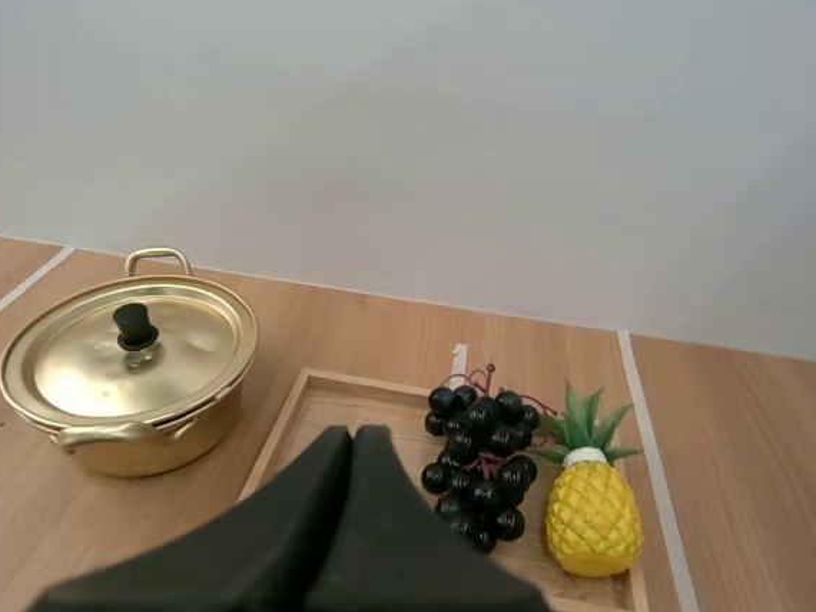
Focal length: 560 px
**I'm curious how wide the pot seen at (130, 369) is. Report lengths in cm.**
16.5 cm

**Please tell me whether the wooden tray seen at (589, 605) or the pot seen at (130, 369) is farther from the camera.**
the pot

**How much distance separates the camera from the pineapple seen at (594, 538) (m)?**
0.321 m

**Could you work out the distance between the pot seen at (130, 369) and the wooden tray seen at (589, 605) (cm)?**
33.0 cm

